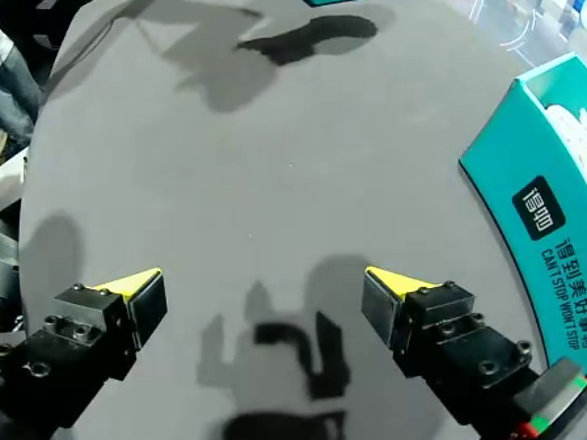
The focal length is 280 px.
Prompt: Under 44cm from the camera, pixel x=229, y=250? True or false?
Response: true

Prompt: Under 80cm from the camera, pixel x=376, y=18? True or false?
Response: true

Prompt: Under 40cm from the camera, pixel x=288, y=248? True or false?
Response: true

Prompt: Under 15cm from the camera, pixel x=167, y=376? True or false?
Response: false

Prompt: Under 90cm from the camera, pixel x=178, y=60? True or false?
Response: true

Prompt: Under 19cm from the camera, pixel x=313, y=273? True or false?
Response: false

